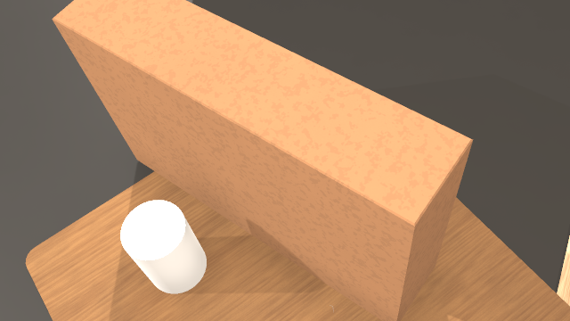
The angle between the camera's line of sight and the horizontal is 58°.
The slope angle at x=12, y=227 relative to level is 0°.
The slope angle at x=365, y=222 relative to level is 90°.
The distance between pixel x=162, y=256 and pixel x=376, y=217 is 15.6 centimetres.
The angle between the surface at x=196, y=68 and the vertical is 90°.
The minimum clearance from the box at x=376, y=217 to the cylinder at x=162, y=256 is 2.8 centimetres.
